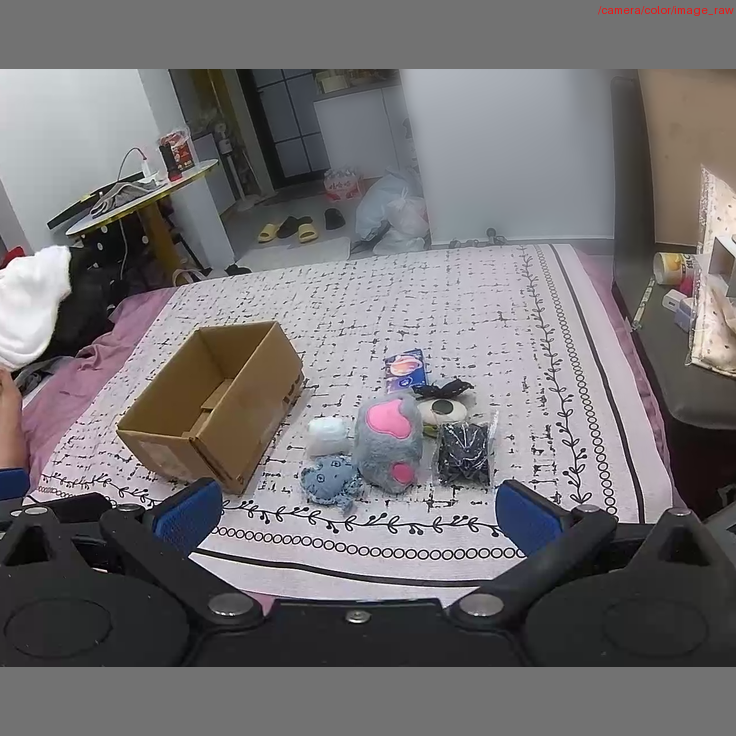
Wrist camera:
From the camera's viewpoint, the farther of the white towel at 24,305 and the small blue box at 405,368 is the white towel.
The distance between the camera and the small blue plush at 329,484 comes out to 0.438 meters.
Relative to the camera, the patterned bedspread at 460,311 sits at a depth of 0.674 meters.
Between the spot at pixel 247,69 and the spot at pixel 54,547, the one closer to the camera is the spot at pixel 54,547.
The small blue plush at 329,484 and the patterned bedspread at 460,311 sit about 0.371 meters from each other.
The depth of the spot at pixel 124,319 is 0.974 meters.
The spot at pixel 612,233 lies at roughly 1.580 meters from the camera.
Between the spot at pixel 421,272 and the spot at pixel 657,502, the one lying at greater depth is the spot at pixel 421,272.
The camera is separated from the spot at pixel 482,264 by 0.778 meters.
